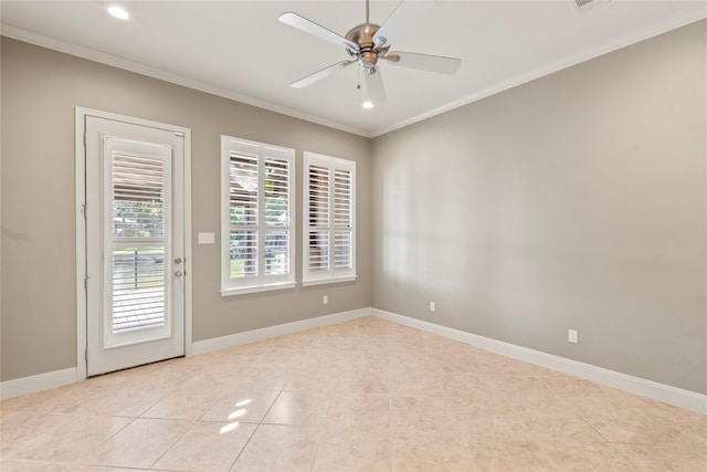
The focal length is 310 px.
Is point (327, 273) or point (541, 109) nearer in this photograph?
point (541, 109)

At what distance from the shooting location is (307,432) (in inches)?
82.7

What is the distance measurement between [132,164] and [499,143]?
3.91 metres

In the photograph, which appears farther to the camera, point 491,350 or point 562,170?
point 491,350

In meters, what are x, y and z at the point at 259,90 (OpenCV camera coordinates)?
(-1.11, -1.71, 3.62)

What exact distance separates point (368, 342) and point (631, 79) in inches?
145

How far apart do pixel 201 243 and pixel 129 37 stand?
78.6 inches

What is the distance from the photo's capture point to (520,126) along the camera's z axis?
335cm

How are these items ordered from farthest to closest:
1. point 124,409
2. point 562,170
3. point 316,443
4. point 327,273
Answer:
1. point 327,273
2. point 562,170
3. point 124,409
4. point 316,443

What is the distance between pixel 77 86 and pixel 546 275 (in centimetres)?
483

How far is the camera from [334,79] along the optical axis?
327cm

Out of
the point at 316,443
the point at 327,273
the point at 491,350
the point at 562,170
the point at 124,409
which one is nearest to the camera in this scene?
the point at 316,443

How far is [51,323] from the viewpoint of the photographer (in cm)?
268

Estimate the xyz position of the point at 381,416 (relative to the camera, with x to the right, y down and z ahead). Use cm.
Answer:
(21, 134, 229)

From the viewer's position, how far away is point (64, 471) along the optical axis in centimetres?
175

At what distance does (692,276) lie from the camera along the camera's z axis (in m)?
2.38

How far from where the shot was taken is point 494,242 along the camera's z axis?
11.7 feet

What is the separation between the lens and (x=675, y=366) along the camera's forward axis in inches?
95.8

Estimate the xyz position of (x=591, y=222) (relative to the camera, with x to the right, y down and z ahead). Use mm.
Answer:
(2204, -123, 2855)

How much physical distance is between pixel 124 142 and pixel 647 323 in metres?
5.00

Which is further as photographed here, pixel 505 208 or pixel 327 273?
pixel 327 273

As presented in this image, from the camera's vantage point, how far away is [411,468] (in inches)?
70.0

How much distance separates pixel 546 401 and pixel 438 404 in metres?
0.88
